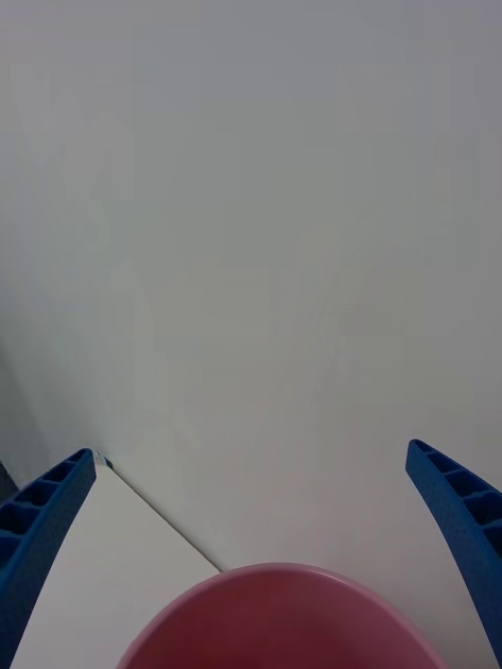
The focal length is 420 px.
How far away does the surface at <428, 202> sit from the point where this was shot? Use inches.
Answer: 8.3 inches.
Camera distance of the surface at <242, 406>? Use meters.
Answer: 0.374 meters.
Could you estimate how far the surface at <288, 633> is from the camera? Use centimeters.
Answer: 24.3 centimeters.
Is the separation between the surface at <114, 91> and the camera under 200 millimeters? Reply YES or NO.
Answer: NO.
